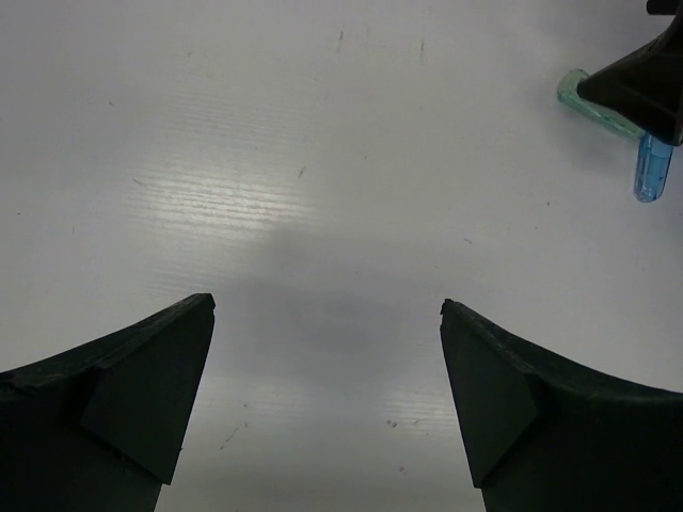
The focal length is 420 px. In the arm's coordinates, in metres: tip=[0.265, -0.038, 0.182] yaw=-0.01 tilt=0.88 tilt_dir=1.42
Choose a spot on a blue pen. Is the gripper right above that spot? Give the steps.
Blue pen: pixel (653, 171)
Where the gripper would land: (295, 277)
Gap right in the image ≈ 0.298 m
Gap up in the image ≈ 0.091 m
Image right, in the arm's axes = (cos(yaw), sin(yaw)) = (cos(-0.01), sin(-0.01)) = (1.000, -0.010)
Image up, in the arm's axes = (-sin(yaw), cos(yaw)) = (0.010, 1.000)
Move = gap right * image right + gap up * image up = 0.298 * (1.000, -0.010) + 0.091 * (0.010, 1.000) = (0.299, 0.088) m
New position = tip + move = (0.265, -0.038) + (0.299, 0.088) = (0.564, 0.050) m
Length of the move = sqrt(0.299^2 + 0.088^2) = 0.312 m
Lined up (within 0.02 m)? 0.312 >= 0.02, so no
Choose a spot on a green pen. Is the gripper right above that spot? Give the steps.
Green pen: pixel (569, 88)
Where the gripper would land: (295, 277)
Gap right in the image ≈ 0.215 m
Gap up in the image ≈ 0.153 m
Image right, in the arm's axes = (cos(yaw), sin(yaw)) = (cos(-0.01), sin(-0.01)) = (1.000, -0.010)
Image up, in the arm's axes = (-sin(yaw), cos(yaw)) = (0.010, 1.000)
Move = gap right * image right + gap up * image up = 0.215 * (1.000, -0.010) + 0.153 * (0.010, 1.000) = (0.217, 0.151) m
New position = tip + move = (0.265, -0.038) + (0.217, 0.151) = (0.482, 0.113) m
Length of the move = sqrt(0.217^2 + 0.151^2) = 0.264 m
Lined up (within 0.02 m)? 0.264 >= 0.02, so no
